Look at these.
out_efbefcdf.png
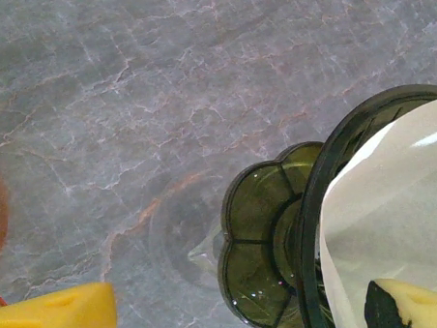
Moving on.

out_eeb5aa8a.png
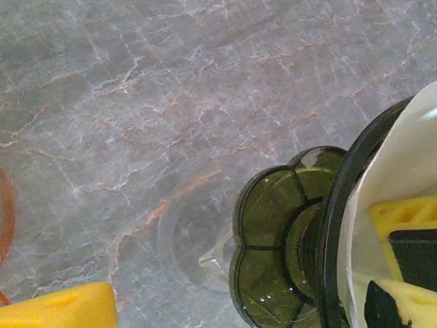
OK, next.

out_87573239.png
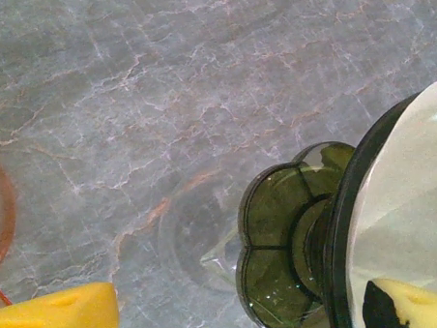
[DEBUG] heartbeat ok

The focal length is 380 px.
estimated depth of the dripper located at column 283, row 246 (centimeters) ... 15.9
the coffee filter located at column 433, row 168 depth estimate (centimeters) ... 11.8
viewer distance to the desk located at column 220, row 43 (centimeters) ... 29.4
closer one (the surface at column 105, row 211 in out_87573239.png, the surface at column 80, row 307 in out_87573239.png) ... surface at column 80, row 307 in out_87573239.png
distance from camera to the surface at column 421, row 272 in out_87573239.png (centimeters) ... 13.7
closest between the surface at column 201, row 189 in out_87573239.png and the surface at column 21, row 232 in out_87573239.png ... surface at column 21, row 232 in out_87573239.png
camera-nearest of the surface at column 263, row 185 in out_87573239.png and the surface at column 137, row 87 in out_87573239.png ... surface at column 263, row 185 in out_87573239.png
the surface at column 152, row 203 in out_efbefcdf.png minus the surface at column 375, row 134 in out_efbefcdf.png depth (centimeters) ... 16.4
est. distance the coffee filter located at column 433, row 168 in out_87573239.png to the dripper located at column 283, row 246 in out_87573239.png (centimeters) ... 6.7
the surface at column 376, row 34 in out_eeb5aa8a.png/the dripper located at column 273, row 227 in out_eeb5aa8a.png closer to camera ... dripper located at column 273, row 227 in out_eeb5aa8a.png
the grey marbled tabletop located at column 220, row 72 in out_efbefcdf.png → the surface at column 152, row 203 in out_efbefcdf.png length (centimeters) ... 11.6
